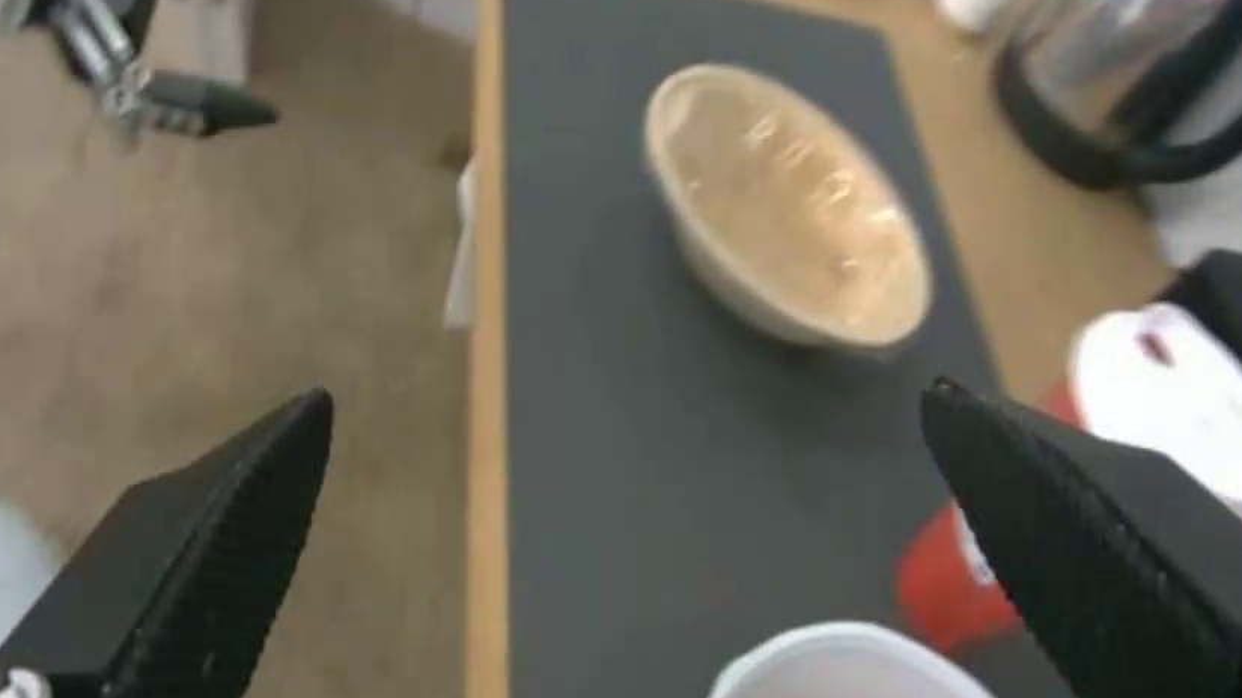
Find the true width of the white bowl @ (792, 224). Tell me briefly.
Around 0.144 m, I'd say.
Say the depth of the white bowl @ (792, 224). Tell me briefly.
The depth is 0.552 m.
